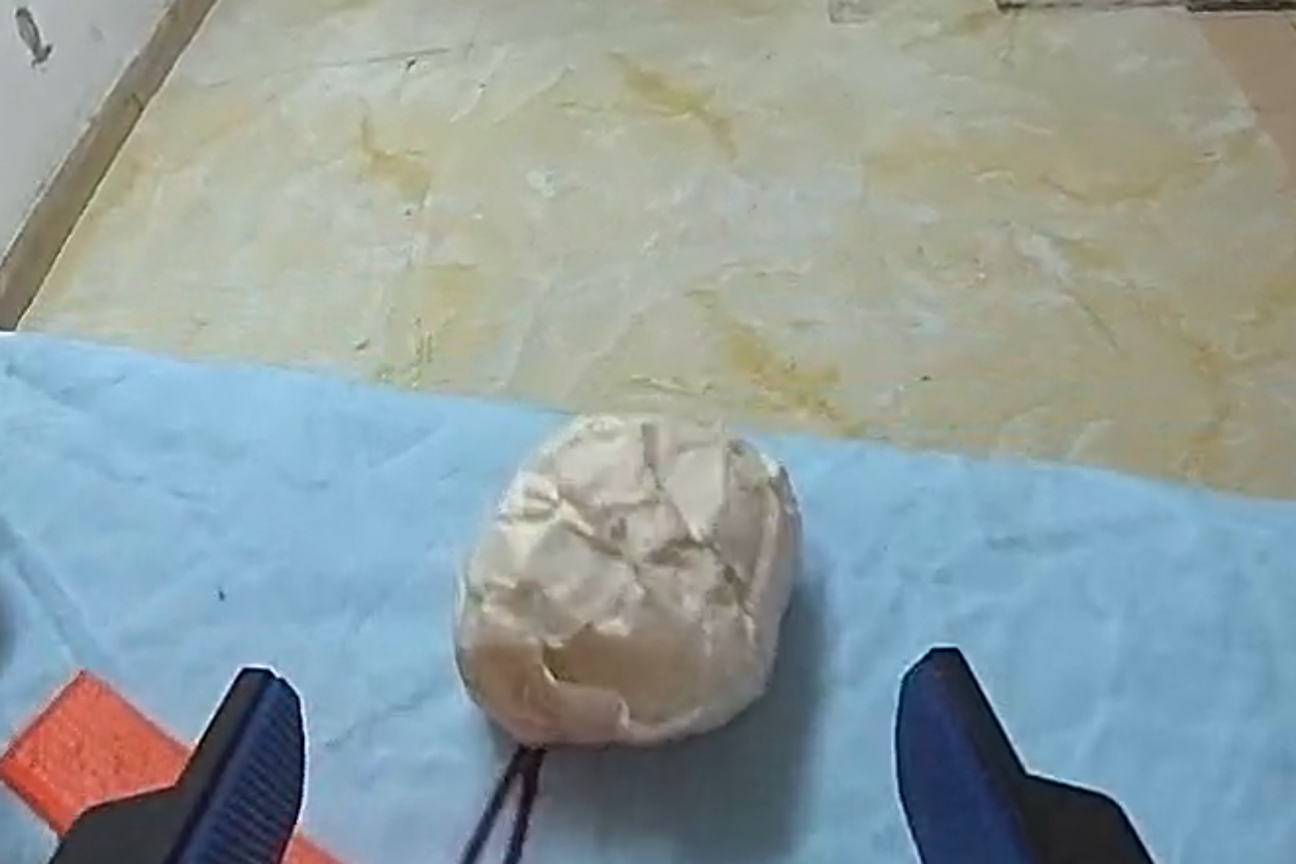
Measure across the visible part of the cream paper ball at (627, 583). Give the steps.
Physical size ≈ 4.9 cm
Endpoints: (627, 417), (627, 747)
Size in pixels = 747 − 417 = 330 px
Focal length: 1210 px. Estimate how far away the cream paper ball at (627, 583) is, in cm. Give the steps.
Depth = focal length × physical size ÷ size in pixels = 1210 × 4.9 ÷ 330 = 18.0 cm
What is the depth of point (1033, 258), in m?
1.371
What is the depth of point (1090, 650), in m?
0.180
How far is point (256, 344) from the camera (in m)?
1.487
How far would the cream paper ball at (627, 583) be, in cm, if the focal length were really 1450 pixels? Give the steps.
Depth = focal length × physical size ÷ size in pixels = 1450 × 4.9 ÷ 330 = 21.5 cm
